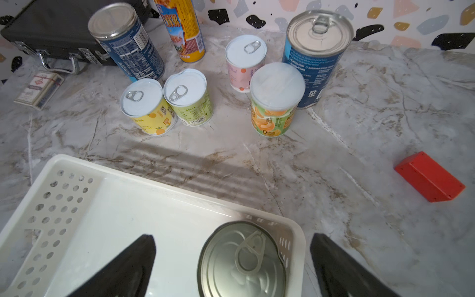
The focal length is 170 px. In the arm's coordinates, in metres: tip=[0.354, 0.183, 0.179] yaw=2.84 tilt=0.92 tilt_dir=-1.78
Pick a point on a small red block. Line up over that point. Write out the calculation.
Small red block: at (431, 180)
Spot straight below the gripper: (243, 239)
Gap right in the picture ≈ 0.244 m
Gap up in the picture ≈ 0.065 m
Picture right, in the arm's axes = (cos(yaw), sin(yaw)) = (cos(2.84), sin(2.84)) = (-0.955, 0.297)
Picture up, in the arm's axes = (-sin(yaw), cos(yaw)) = (-0.297, -0.955)
Move = gap right · picture right + gap up · picture up = 0.244 · (-0.955, 0.297) + 0.065 · (-0.297, -0.955) = (-0.252, 0.010) m
Target = tip + move = (0.354, 0.183) + (-0.252, 0.010) = (0.102, 0.193) m
Length of the move = √((-0.252)² + 0.010²) = 0.252 m
Lined up already (within 0.02 m)? 0.252 ≥ 0.02, so no
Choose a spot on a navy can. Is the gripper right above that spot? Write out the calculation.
Navy can: at (319, 30)
Spot straight below the gripper: (243, 239)
Gap right in the picture ≈ 0.111 m
Gap up in the picture ≈ 0.245 m
Picture right, in the arm's axes = (cos(yaw), sin(yaw)) = (cos(2.84), sin(2.84)) = (-0.955, 0.297)
Picture up, in the arm's axes = (-sin(yaw), cos(yaw)) = (-0.297, -0.955)
Move = gap right · picture right + gap up · picture up = 0.111 · (-0.955, 0.297) + 0.245 · (-0.297, -0.955) = (-0.179, -0.201) m
Target = tip + move = (0.354, 0.183) + (-0.179, -0.201) = (0.175, -0.018) m
Length of the move = √((-0.179)² + (-0.201)²) = 0.269 m
Lined up (within 0.02 m)? 0.269 ≥ 0.02, so no
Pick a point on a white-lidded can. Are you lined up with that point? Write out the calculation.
White-lidded can: at (246, 50)
Spot straight below the gripper: (243, 239)
Gap right in the picture ≈ 0.007 m
Gap up in the picture ≈ 0.283 m
Picture right, in the arm's axes = (cos(yaw), sin(yaw)) = (cos(2.84), sin(2.84)) = (-0.955, 0.297)
Picture up, in the arm's axes = (-sin(yaw), cos(yaw)) = (-0.297, -0.955)
Move = gap right · picture right + gap up · picture up = 0.007 · (-0.955, 0.297) + 0.283 · (-0.297, -0.955) = (-0.091, -0.268) m
Target = tip + move = (0.354, 0.183) + (-0.091, -0.268) = (0.263, -0.085) m
Length of the move = √((-0.091)² + (-0.268)²) = 0.283 m
Lined up (within 0.02 m)? 0.283 ≥ 0.02, so no
